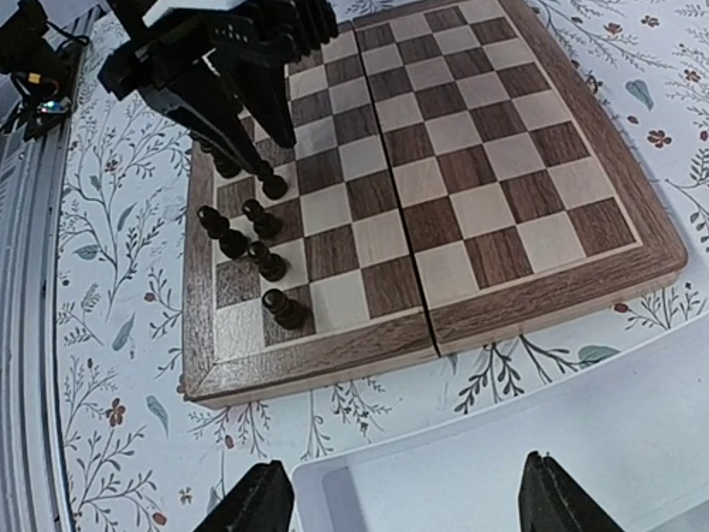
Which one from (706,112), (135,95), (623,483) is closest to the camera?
(623,483)

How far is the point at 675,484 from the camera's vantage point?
0.605 ft

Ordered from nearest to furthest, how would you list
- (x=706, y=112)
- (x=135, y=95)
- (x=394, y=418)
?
(x=394, y=418), (x=706, y=112), (x=135, y=95)

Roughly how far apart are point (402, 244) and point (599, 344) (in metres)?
0.120

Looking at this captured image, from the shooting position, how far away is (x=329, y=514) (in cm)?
22.8

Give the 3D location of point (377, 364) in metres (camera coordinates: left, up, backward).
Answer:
(-0.011, -0.050, -0.243)

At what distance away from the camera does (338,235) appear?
0.902ft

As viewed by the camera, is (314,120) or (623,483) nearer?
(623,483)

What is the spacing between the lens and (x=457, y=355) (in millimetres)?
251

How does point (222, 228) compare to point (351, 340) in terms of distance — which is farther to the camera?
point (222, 228)

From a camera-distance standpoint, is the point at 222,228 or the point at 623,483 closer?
the point at 623,483

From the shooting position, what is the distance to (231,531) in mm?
71

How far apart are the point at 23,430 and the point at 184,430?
0.540 ft

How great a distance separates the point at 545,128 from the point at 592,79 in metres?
0.088

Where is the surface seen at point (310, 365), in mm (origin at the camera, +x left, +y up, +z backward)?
(23, -51, -244)

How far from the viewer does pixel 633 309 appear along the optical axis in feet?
0.762

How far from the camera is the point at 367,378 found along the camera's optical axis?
0.260 m

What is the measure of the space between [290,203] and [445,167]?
0.318ft

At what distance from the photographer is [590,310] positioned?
23.3cm

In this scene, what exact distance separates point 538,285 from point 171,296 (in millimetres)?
238

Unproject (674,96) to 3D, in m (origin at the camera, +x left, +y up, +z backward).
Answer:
(-0.232, 0.122, -0.282)

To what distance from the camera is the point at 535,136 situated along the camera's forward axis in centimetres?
27.0

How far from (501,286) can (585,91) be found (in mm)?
152
